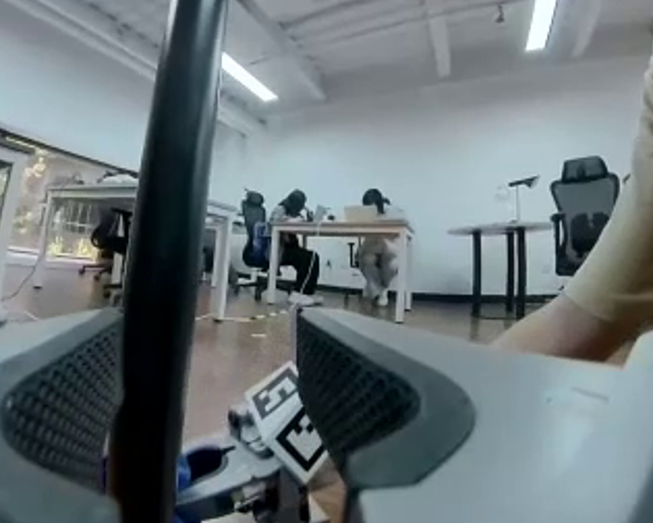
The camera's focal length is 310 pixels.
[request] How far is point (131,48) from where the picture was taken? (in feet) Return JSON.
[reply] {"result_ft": 7.1}
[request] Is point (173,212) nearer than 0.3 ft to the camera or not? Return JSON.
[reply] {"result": false}
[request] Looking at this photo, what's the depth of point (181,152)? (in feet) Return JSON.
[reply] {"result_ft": 0.5}
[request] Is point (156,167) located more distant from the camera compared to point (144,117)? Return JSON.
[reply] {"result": false}
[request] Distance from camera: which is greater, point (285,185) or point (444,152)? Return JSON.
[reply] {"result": "point (285,185)"}
